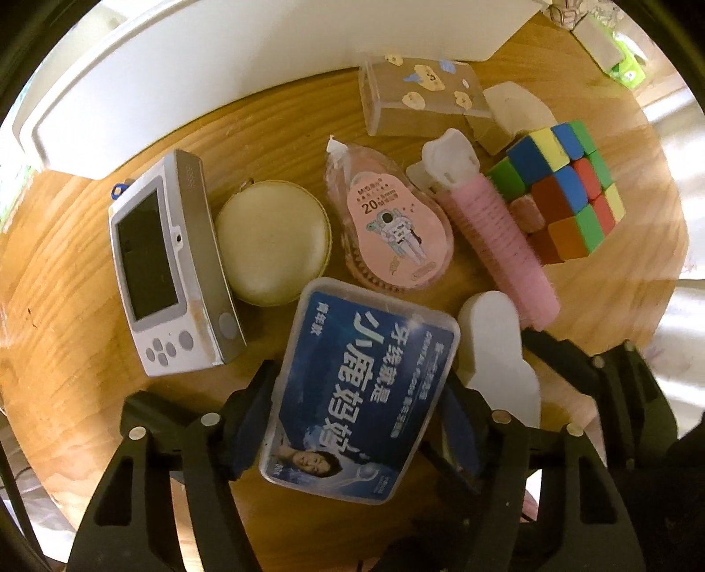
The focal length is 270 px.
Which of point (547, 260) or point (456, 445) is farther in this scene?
point (547, 260)

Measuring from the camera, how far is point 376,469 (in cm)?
9.0

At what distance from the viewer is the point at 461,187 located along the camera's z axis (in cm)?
9.8

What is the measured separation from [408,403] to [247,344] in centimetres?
7.0

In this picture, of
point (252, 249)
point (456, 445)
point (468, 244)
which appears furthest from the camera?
point (468, 244)

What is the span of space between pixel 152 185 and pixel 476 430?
0.476ft

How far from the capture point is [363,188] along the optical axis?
97 millimetres

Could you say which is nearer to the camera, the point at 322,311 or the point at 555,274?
the point at 322,311

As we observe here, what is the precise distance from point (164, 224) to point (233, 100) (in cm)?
8.2

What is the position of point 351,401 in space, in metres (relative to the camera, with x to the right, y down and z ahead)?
(0.000, 0.038, 0.090)

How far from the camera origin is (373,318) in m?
0.089

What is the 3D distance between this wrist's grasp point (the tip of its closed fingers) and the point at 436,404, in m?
0.050

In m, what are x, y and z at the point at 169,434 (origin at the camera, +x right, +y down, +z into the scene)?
(-0.060, 0.046, 0.065)

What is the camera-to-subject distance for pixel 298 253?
97 mm

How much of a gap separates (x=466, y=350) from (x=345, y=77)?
6.00 inches

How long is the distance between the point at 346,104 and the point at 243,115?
53mm

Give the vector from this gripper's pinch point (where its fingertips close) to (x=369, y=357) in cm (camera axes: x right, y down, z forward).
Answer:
(0.6, -1.3, -4.1)

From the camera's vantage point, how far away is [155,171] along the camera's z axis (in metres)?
0.078

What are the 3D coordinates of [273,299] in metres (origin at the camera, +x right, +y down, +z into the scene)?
(-0.030, 0.002, 0.099)

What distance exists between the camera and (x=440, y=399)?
0.309 feet

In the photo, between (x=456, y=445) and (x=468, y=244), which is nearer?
(x=456, y=445)

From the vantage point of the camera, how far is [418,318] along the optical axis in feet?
0.296

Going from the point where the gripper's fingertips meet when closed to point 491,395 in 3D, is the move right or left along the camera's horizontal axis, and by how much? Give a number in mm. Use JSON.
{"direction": "right", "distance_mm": 61}

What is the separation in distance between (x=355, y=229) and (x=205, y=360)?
0.240ft

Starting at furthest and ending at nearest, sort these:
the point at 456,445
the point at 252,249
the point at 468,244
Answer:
the point at 468,244 > the point at 252,249 > the point at 456,445

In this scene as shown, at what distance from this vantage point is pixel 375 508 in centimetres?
11.6

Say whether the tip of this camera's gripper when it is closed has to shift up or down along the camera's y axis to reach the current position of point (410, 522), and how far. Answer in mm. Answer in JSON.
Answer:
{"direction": "down", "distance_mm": 99}
